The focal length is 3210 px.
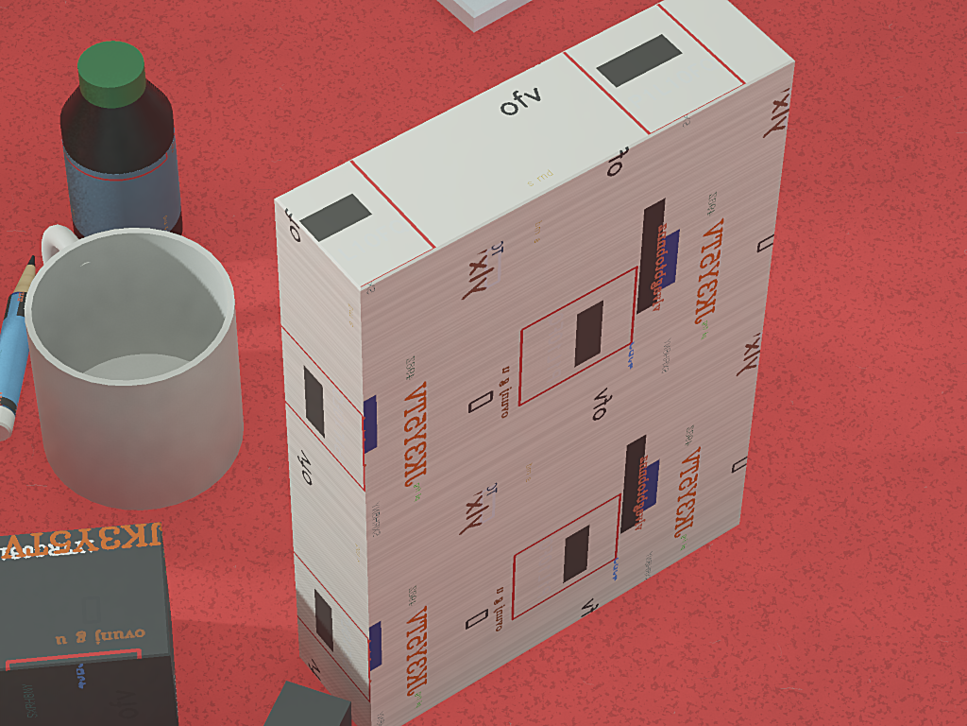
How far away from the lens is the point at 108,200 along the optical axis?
4.850 ft

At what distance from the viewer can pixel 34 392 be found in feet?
4.808

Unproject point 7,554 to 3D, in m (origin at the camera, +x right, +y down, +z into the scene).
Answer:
(-0.196, 0.079, 1.320)

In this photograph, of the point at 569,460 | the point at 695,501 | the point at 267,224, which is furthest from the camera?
the point at 267,224

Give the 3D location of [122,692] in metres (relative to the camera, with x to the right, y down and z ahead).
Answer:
(-0.147, 0.134, 1.305)

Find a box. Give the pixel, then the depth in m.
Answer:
(527, 352), 1.220 m

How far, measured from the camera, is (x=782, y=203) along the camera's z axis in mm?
1547

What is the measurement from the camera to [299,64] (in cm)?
160.4

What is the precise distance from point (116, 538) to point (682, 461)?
0.782 feet

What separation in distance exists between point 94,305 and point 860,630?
0.370 metres

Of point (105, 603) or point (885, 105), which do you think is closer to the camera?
point (105, 603)

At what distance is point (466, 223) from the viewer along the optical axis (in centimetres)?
114.6

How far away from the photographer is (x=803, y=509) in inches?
56.21

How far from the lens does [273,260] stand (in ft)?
4.985

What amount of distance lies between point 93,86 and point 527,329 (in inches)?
12.57

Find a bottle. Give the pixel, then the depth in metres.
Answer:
[119,146], 1.454 metres

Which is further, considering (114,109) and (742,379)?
(114,109)

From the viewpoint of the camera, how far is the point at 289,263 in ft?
3.840

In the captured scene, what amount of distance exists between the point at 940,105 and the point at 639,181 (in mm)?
439
